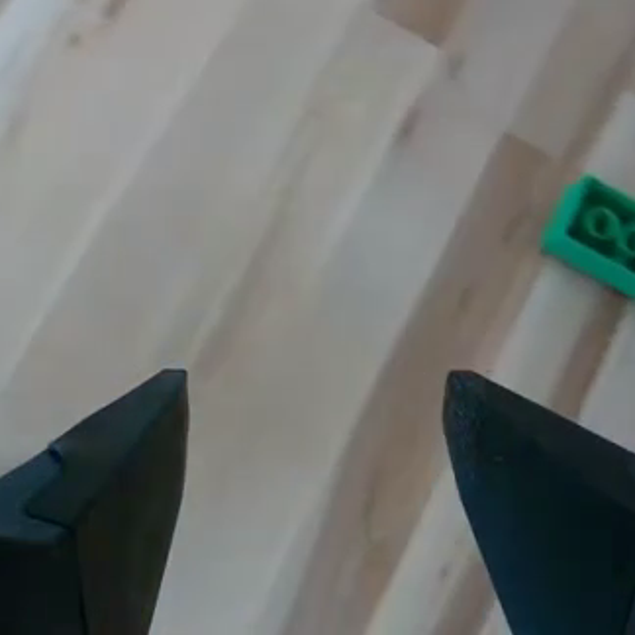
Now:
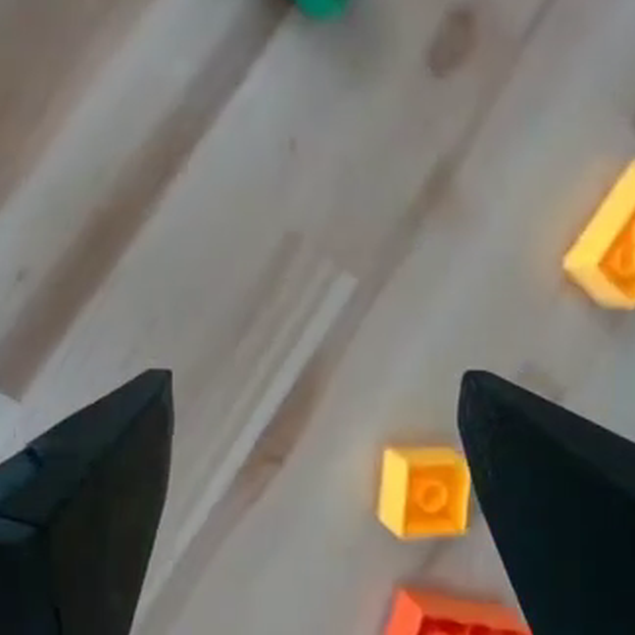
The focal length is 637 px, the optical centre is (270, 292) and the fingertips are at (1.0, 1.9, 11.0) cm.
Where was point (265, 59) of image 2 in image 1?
[615, 346]
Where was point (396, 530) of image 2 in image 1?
out of view
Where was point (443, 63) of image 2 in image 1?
out of view
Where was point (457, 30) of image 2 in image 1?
out of view
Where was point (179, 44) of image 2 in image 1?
[543, 351]
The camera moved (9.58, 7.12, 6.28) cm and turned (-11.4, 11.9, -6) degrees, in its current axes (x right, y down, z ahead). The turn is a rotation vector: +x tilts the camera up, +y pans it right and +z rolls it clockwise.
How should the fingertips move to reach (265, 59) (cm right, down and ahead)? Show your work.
Same point in image 1: (615, 346)
Lens distortion: small
With the camera's turn undone = (615, 346) rotated by (11.4, -11.9, 6) degrees = (458, 246)
Disparity in x = 458 - 265 = 193 px
Pixels from centre = 458 - 270 = 188 px
Depth = (focal length * move right - pixels from centre * move ahead) / disparity = (637 * 9.58 - 188 * 6.28) / 193 = (6102.46 - 1180.64) / 193 = 4921.82 / 193 = 25.5 cm
Right of the camera = (x - centre x) * depth / focal length = (265 - 270) * 25.5 / 637 = -0.2 cm
Down from the camera = (y - centre y) * depth / focal length = (59 - 292) * 25.5 / 637 = -9.3 cm
From the fingertips = (right, down, depth) - fingertips = (-0.2, -9.3, 25.5) - (1.0, 1.9, 11.0) = (-1.2, -11.2, 14.5) cm
Between the fingers? no
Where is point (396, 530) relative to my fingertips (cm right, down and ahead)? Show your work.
Same point in image 1: out of view, so can't triangulate
Depth by eye ≈ 26.4 cm
Right of the camera = (x - centre x) * depth / focal length = (396 - 270) * 26.4 / 637 = 5.2 cm
Down from the camera = (y - centre y) * depth / focal length = (530 - 292) * 26.4 / 637 = 9.9 cm
From the fingertips = (right, down, depth) - fingertips = (5.2, 9.9, 26.4) - (1.0, 1.9, 11.0) = (4.2, 8.0, 15.4) cm
Between the fingers? no
